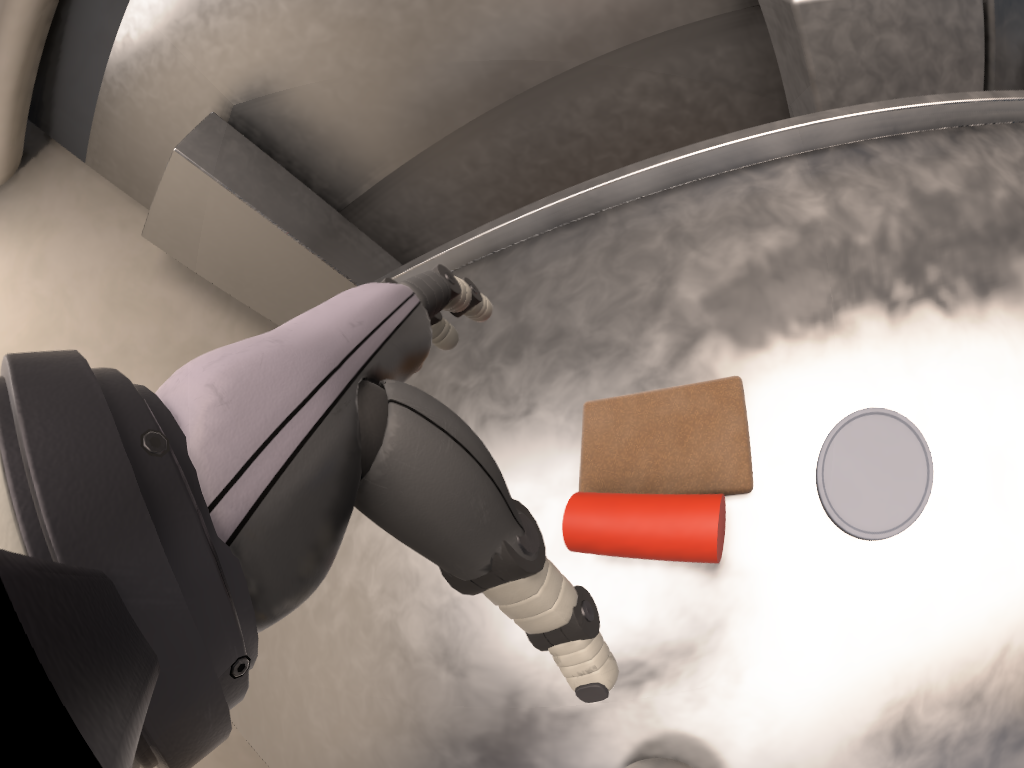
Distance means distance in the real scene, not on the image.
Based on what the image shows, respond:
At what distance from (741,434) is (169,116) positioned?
6.610ft

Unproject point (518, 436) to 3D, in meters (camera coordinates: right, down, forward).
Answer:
(0.008, 0.065, 0.509)

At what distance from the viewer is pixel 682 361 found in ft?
1.39

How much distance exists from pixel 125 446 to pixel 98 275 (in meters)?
2.32

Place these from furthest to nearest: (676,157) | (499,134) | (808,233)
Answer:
(499,134) > (676,157) > (808,233)

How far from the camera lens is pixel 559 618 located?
96mm

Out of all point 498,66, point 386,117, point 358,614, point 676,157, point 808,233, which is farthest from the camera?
point 386,117

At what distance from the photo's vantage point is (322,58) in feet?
2.95

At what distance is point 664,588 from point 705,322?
286 mm

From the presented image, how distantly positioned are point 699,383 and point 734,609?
0.22 meters

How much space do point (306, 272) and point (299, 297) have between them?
0.653 feet

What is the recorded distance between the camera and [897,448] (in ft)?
0.81

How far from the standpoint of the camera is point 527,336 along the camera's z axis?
57.7 centimetres

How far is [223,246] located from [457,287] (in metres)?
1.68

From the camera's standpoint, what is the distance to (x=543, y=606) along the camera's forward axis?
0.10 m

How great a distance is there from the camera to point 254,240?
1280 mm

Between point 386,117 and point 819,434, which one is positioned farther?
point 386,117

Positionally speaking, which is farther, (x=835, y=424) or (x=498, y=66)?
(x=498, y=66)

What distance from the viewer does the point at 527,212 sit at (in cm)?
63.0

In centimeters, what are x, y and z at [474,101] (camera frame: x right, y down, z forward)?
(-11.6, -87.0, 106.1)

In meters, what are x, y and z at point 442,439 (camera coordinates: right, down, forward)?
(-0.014, 0.011, 0.079)

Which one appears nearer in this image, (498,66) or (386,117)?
(498,66)

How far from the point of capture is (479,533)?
0.08 m
